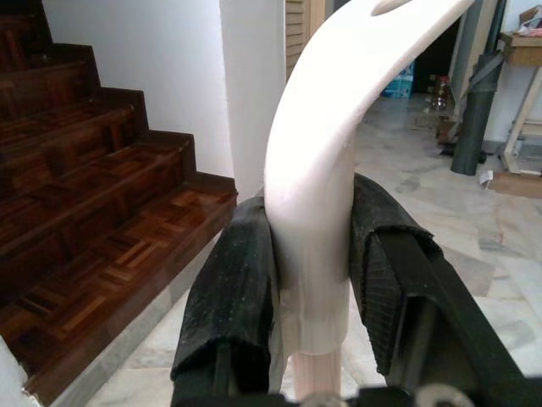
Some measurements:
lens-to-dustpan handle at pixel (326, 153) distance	2.5 inches.
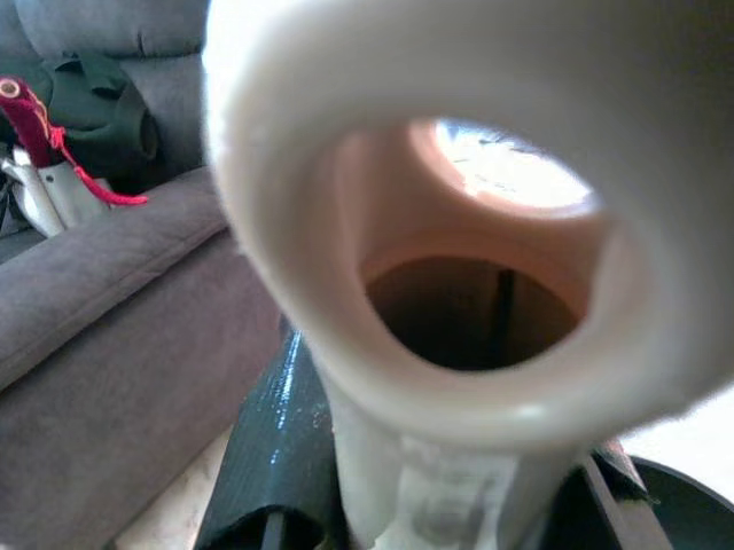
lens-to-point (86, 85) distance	30.0 inches.
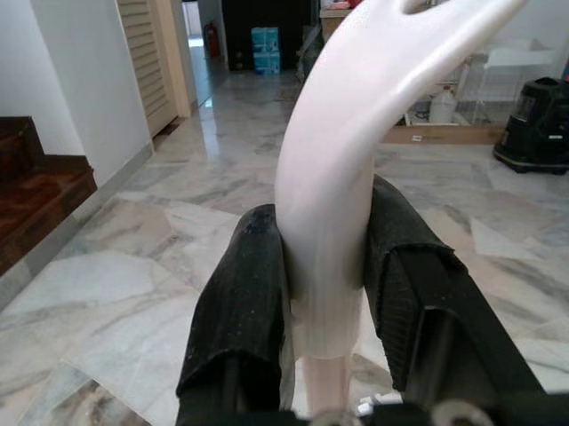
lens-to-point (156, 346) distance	38.1 inches.
